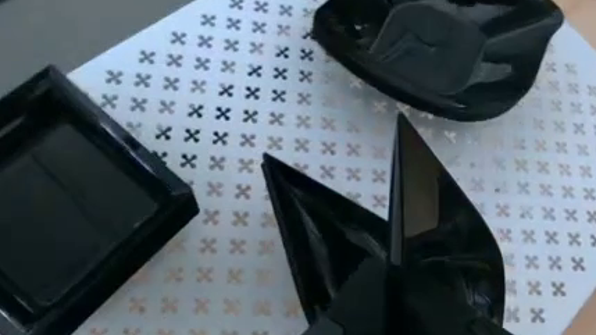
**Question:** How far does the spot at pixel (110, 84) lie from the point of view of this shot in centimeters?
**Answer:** 19.4

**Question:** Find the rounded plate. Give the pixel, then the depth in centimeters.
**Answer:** (435, 27), 19.0 cm

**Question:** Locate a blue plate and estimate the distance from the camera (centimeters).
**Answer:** Not in frame

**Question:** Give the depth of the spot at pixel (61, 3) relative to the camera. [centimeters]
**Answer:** 44.0

